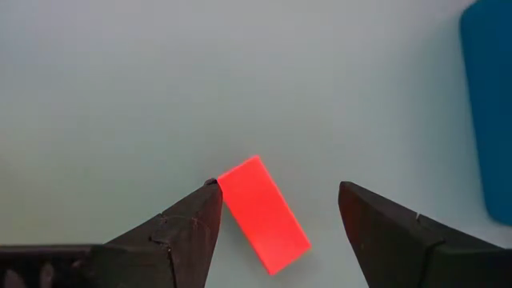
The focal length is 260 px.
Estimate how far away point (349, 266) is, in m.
0.166
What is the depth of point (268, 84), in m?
0.166
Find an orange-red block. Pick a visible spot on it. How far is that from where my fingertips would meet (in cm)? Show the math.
Where the fingertips would meet: at (282, 191), depth ≈ 11.0 cm
Orange-red block: at (262, 214), depth ≈ 13.8 cm
Ahead = object depth - fingertip depth = 13.8 - 11.0 = 2.8 cm
Right of the fingertips ≈ -0.8 cm
Down from the fingertips ≈ 1.7 cm
Distance = sqrt(ahead^2 + right^2 + down^2) = sqrt(2.8^2 + (-0.8)^2 + 1.7^2) = 3.4 cm
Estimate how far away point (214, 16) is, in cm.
16.3
